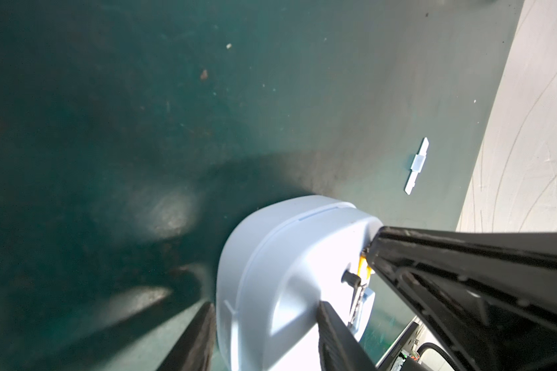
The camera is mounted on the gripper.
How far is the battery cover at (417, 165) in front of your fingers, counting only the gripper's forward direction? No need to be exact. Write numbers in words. one hundred fifty-three millimetres
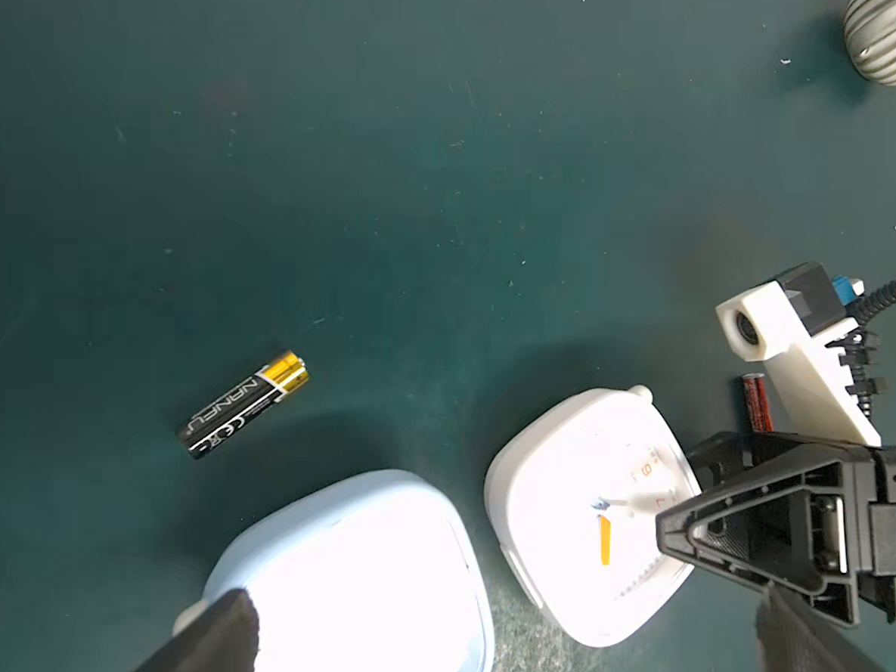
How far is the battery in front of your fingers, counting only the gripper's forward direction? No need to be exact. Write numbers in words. ninety-eight millimetres
